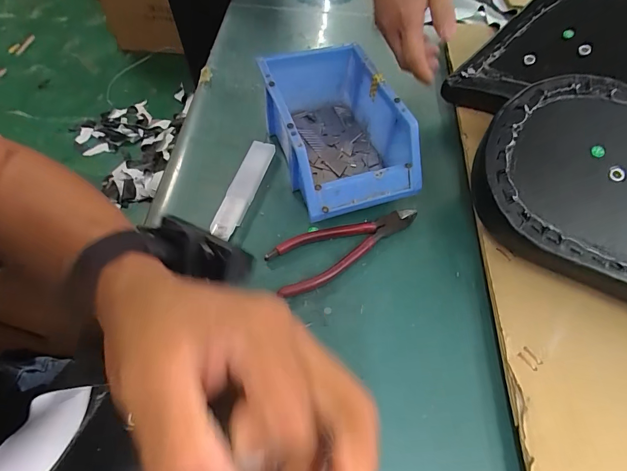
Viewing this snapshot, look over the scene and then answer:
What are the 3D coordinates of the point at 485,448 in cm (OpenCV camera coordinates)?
(12.1, 15.0, 25.2)

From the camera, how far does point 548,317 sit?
0.30 meters

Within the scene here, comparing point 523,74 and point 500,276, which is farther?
point 523,74

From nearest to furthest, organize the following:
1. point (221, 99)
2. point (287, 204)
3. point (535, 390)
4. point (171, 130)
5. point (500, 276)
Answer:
point (535, 390) → point (500, 276) → point (287, 204) → point (221, 99) → point (171, 130)

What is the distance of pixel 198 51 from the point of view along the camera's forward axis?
2.766ft

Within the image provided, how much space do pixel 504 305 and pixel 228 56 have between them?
46.1 cm

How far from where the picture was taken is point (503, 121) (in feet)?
1.02

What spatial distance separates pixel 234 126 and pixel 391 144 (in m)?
0.19

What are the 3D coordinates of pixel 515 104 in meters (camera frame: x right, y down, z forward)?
(0.179, -0.116, 0.316)

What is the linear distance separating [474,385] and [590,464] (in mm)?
81

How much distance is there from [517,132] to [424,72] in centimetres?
14.3

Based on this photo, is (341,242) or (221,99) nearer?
(341,242)

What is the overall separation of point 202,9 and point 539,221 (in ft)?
2.41

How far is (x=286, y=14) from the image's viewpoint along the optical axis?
58.7 cm

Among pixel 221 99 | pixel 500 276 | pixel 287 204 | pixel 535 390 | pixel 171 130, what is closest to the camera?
pixel 535 390

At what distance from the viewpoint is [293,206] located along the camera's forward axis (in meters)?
0.37

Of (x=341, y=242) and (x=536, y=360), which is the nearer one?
(x=536, y=360)

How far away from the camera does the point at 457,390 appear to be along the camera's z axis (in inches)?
10.83

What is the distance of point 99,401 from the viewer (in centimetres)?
22.0

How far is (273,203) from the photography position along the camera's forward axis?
0.37 metres

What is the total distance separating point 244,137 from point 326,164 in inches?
4.11

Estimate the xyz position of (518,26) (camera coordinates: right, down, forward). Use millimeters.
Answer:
(235, -238, 408)

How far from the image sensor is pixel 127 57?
1611mm
